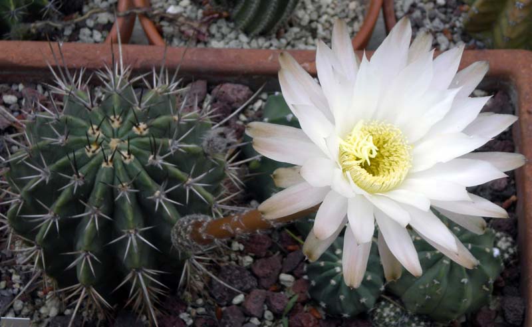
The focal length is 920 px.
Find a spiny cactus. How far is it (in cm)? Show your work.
Position in the image: (449, 278)
Edges: (404, 304), (497, 251)
Apparent size = sqrt((497 - 404)^2 + (304 - 251)^2) = 107 px
True size ≈ 5.5 cm
Depth = focal length * true size / apparent size = 920 * 5.5 / 107 = 47.3 cm
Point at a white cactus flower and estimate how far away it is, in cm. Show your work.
Position in the image: (384, 150)
Edges: (284, 96), (505, 212)
Apparent size = sqrt((505 - 284)^2 + (212 - 96)^2) = 250 px
True size ≈ 10.1 cm
Depth = focal length * true size / apparent size = 920 * 10.1 / 250 = 37.2 cm
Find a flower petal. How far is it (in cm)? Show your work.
Position in the image: (461, 173)
Edges: (408, 175), (505, 174)
Apparent size = sqrt((505 - 408)^2 + (175 - 174)^2) = 97 px
True size ≈ 3.9 cm
Depth = focal length * true size / apparent size = 920 * 3.9 / 97 = 37.0 cm
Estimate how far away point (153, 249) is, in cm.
44.2
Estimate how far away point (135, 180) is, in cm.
41.6
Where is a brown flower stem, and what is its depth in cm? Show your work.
Position in the image: (239, 226)
Edges: (190, 235), (316, 209)
Apparent size = sqrt((316 - 190)^2 + (235 - 209)^2) = 129 px
True size ≈ 5.5 cm
Depth = focal length * true size / apparent size = 920 * 5.5 / 129 = 39.2 cm
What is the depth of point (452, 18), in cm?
65.5
